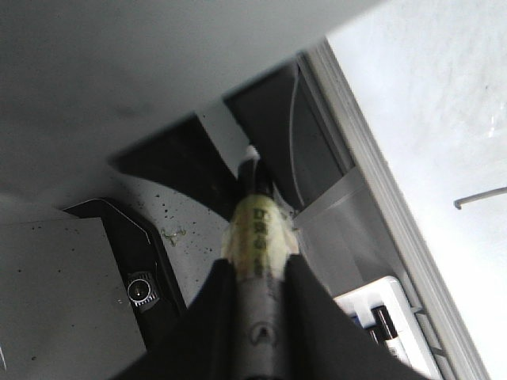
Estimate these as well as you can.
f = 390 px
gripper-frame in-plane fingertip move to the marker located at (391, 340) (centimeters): 14 right, 21 down
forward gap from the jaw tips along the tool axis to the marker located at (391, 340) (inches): 8
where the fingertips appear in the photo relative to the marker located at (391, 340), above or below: above
